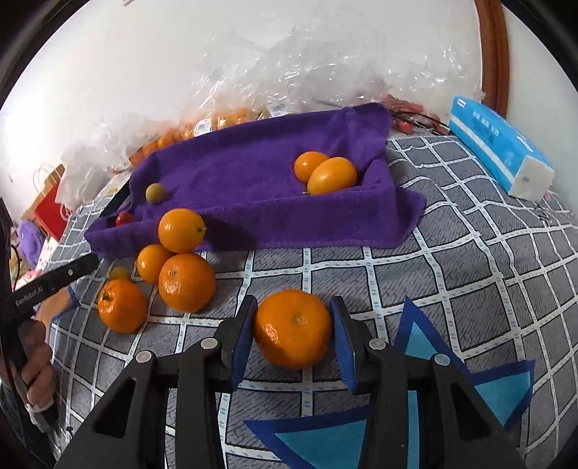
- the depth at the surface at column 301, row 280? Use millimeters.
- ~142 millimeters
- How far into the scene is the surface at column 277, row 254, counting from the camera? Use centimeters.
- ~16.2 centimeters
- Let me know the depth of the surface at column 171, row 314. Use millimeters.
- ~141 millimeters
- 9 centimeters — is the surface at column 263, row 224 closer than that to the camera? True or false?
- False
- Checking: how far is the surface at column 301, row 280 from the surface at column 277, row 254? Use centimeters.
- ~3.1 centimeters
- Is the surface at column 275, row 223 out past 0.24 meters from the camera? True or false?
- False
